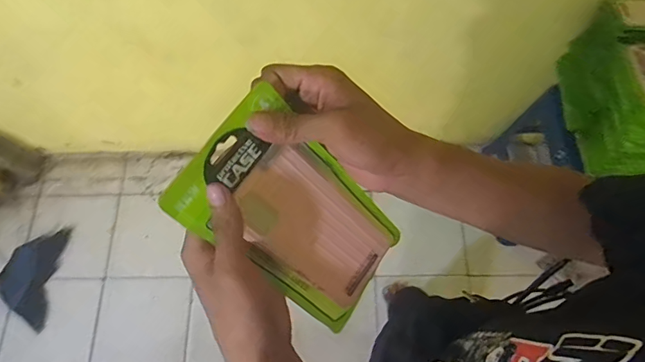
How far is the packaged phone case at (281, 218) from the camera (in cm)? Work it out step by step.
Edge pixels: (209, 137), (382, 258)
Actual span ~ 17.0 cm
Span in pixels = sqrt((382 - 209)**2 + (258 - 137)**2) = 211 px
Focal length ~ 460 px
Depth = focal length * actual span / span in pixels = 460 * 17.0 / 211 = 37.1 cm
